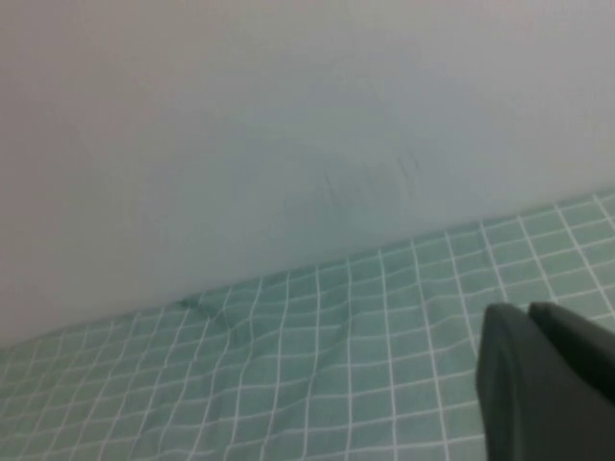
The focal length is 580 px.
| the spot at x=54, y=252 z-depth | 34.7 inches |
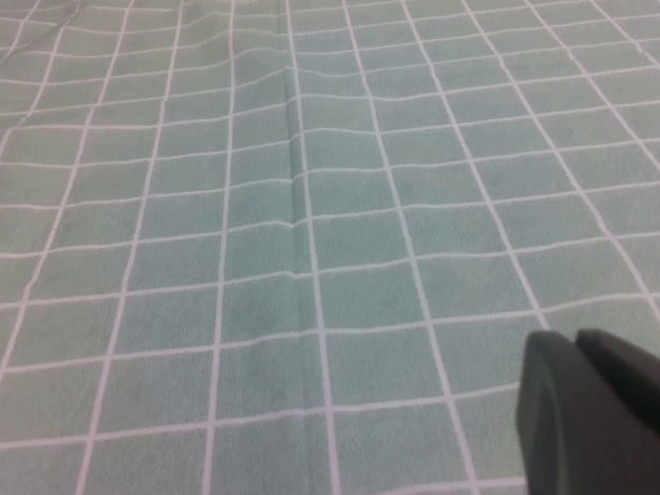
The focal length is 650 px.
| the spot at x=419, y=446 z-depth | 8.8 inches |
